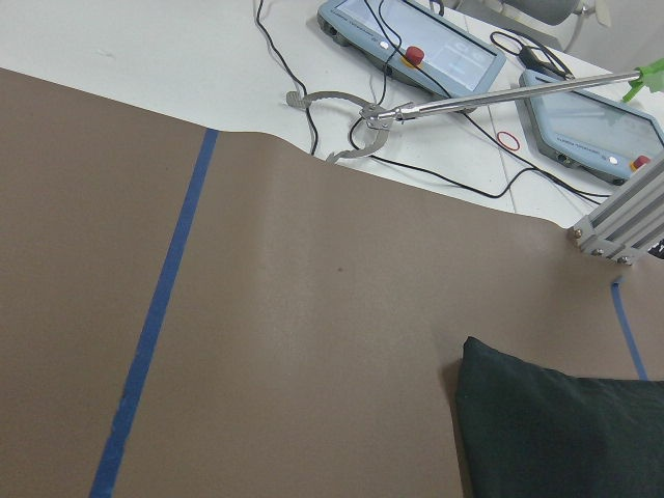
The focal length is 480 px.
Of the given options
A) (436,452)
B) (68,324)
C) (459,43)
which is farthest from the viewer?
(459,43)

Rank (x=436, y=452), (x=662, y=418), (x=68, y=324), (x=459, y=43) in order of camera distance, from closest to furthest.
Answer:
(x=68, y=324) → (x=436, y=452) → (x=662, y=418) → (x=459, y=43)

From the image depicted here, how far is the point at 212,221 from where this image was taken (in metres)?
0.359

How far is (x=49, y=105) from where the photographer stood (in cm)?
37.3

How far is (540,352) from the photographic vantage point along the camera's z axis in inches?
15.33

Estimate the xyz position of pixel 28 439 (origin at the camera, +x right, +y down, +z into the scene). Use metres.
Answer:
(-0.154, 0.095, 0.243)

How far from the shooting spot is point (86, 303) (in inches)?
11.54

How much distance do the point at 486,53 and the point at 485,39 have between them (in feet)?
0.476

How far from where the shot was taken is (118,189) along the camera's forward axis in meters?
0.348

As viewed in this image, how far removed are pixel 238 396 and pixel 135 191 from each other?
0.169 metres

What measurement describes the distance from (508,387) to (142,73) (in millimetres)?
533

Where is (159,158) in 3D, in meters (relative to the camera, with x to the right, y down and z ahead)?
(-0.135, -0.073, 0.377)

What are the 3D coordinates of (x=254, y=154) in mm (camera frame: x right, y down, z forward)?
(-67, -84, 414)

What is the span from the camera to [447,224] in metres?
0.443

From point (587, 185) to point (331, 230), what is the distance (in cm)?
56.7

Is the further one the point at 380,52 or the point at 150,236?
the point at 380,52

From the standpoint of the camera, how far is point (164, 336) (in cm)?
29.7

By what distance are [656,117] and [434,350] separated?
38.33 inches

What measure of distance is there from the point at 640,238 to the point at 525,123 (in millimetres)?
419

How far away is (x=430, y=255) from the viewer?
0.413 meters

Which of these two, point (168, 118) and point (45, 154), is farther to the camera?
point (168, 118)

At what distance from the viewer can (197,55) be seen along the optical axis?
25.24 inches

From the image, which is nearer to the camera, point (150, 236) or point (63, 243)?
point (63, 243)
